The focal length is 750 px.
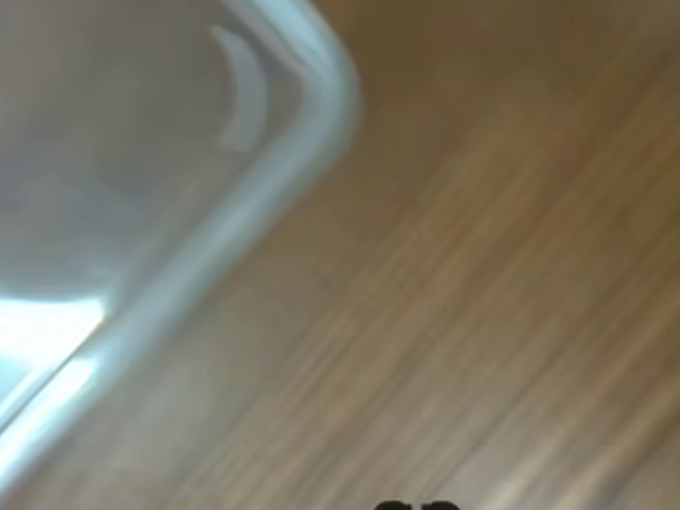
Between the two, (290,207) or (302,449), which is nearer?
(290,207)

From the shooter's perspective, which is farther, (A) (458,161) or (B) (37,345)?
(B) (37,345)

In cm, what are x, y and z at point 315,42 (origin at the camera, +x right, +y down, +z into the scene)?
(-0.7, -7.0, 25.2)

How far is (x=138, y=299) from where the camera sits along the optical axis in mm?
275

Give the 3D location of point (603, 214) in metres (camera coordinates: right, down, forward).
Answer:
(0.095, -0.014, 0.260)

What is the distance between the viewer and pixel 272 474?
0.946 feet

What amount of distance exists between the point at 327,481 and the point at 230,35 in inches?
6.54

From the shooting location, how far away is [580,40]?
24.7cm

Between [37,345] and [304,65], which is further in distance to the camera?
[37,345]

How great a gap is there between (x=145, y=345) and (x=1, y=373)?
5.3 centimetres

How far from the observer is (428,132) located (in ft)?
0.842

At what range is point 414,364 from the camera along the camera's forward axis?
0.904 ft

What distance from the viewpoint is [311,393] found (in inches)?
11.03

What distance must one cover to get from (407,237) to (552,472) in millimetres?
110

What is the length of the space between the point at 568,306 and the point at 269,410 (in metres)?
0.118

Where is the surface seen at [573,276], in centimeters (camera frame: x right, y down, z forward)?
(8.5, 0.8, 26.5)

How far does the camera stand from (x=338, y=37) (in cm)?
25.1

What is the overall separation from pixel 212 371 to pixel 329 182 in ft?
0.269

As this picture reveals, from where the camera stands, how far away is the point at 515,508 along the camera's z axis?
0.944 feet

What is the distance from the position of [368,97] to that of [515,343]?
104mm

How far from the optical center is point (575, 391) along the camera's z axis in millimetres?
276
